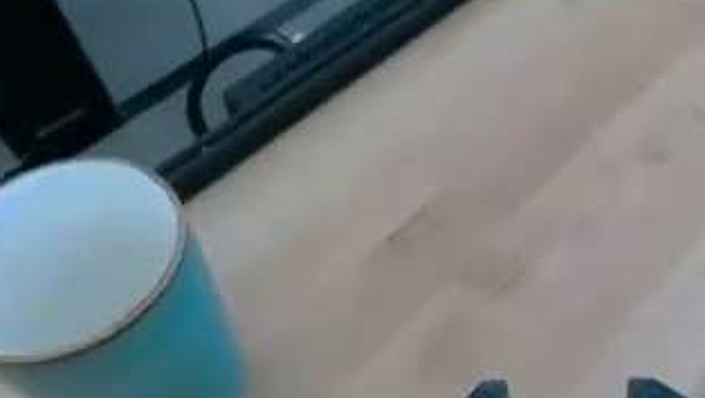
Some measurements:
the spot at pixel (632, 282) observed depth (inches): 14.7
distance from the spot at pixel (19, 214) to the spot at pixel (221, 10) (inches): 71.7
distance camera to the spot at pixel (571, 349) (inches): 13.9
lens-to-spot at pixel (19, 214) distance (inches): 11.3
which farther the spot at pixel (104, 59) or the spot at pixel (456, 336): spot at pixel (104, 59)
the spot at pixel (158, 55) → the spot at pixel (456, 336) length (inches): 66.9
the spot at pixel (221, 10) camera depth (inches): 79.9
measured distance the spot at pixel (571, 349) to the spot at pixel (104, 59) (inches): 70.4
